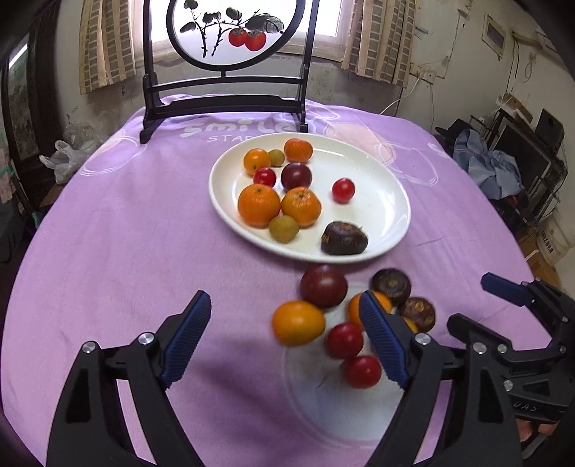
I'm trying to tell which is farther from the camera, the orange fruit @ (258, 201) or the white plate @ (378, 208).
The white plate
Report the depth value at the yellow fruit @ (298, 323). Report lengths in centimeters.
Approximately 15.2 centimeters
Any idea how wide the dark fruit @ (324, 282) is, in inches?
Approximately 1.6 inches
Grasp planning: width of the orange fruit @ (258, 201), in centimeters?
Approximately 4.3 centimeters
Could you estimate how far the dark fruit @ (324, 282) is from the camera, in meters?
Approximately 0.171 meters
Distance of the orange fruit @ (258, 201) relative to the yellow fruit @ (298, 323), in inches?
Approximately 4.7 inches
